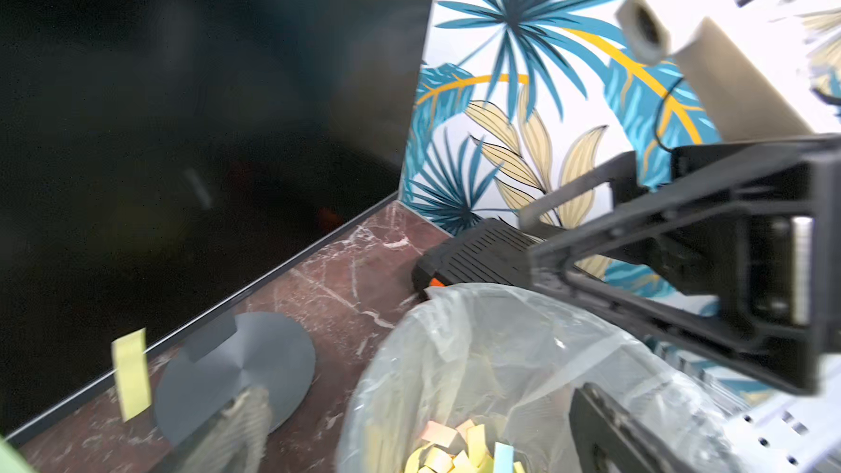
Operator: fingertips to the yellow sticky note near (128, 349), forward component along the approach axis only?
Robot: 12.6 cm.
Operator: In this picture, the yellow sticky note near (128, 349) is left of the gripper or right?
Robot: Left.
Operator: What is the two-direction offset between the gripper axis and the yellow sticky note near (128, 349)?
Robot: Left: 24.2 cm and down: 12.3 cm.
